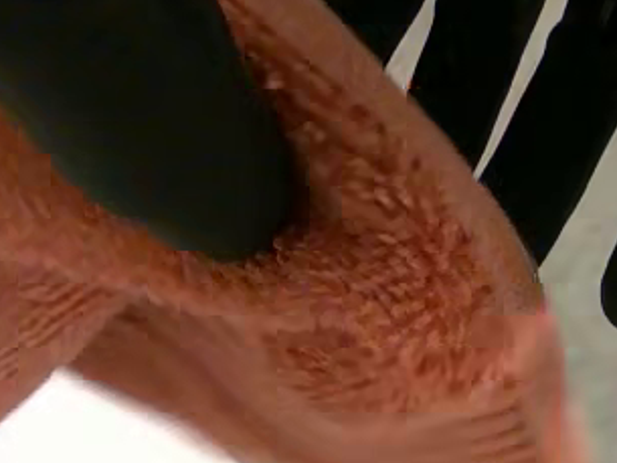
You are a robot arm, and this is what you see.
> Depth reading at the point at x=591, y=354 in centimeters? Round it. Return JSON.
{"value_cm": 61}
> I want to know how far the point at x=77, y=395 is from the camera. Use centimeters. Round it. Return JSON.
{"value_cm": 61}
> What's the depth to the point at x=152, y=445 in centimeters? Round it. Return JSON.
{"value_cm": 62}
> How far is the point at x=134, y=423 from me, looking through this camera in centimeters? Round it. Return JSON.
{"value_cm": 62}
> dist the point at x=134, y=423 to the point at x=591, y=354 in centimeters? Round it. Return JSON.
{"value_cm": 36}
